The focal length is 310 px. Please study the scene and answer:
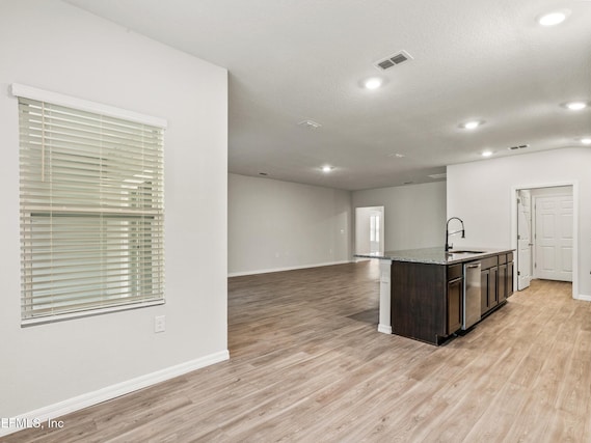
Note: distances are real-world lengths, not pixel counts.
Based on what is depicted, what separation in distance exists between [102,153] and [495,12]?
9.26 ft

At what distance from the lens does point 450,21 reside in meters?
2.20

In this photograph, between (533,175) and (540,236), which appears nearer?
(533,175)

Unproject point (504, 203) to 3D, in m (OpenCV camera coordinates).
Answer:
(4.03, -0.34, 6.20)

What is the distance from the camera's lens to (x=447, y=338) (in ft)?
11.2

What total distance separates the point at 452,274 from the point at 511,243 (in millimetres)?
3719

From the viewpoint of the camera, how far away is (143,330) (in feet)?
7.47

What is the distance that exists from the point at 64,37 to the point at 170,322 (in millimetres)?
2109

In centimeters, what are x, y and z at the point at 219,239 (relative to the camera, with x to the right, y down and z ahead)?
(-68, 16, 273)

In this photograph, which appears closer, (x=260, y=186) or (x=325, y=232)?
(x=260, y=186)

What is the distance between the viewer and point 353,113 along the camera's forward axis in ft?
12.8

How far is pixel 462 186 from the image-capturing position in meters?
6.77

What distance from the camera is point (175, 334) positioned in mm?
2440

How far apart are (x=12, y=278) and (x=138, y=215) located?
31.8 inches

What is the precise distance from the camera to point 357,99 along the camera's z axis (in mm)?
3465

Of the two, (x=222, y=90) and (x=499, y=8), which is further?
(x=222, y=90)

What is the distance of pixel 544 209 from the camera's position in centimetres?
755

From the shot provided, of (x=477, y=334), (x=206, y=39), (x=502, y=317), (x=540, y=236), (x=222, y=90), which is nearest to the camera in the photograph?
(x=206, y=39)

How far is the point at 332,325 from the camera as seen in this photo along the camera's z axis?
3.86 meters

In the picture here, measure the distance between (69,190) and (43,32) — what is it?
0.99m

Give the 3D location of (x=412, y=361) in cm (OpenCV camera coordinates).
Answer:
(105, 126, 284)

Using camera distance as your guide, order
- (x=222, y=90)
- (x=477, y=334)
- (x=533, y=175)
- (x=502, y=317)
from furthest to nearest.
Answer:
(x=533, y=175)
(x=502, y=317)
(x=477, y=334)
(x=222, y=90)

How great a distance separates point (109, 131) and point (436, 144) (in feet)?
16.1
